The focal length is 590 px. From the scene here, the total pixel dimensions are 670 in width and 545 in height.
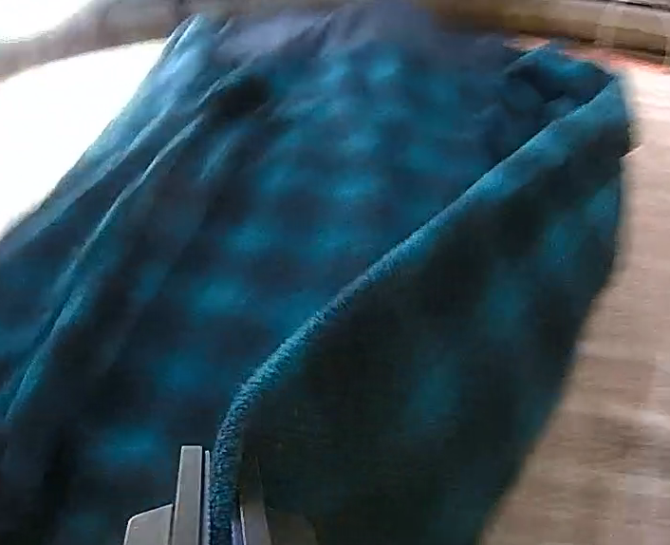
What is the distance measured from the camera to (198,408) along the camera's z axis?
0.900ft

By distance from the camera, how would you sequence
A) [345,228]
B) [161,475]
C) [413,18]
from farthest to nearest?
[413,18] > [345,228] > [161,475]

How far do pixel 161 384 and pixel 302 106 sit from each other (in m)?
0.25

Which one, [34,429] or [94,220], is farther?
[94,220]

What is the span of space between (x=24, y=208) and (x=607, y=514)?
1.607 ft

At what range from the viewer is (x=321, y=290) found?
0.32 metres

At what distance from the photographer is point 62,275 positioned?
32.8cm

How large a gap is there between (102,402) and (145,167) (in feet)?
0.60

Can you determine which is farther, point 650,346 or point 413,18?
point 413,18

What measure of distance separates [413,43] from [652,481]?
401 mm

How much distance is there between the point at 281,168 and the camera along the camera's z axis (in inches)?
15.50

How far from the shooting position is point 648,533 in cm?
22.4

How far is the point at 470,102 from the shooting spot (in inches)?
17.18

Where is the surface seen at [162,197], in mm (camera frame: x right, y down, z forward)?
(-110, -49, 367)

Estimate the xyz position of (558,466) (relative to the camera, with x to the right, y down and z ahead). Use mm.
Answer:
(110, 88, 254)

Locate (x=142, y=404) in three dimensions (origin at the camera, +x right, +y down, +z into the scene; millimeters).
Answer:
(-94, 66, 275)

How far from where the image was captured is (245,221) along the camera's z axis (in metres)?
0.36

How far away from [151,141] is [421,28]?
0.918 feet

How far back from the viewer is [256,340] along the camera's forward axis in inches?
11.80

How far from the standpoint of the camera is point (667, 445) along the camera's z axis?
0.25 m

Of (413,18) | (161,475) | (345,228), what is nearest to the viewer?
(161,475)

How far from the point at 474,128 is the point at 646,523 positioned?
28.9cm

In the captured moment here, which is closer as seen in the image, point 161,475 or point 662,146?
point 161,475
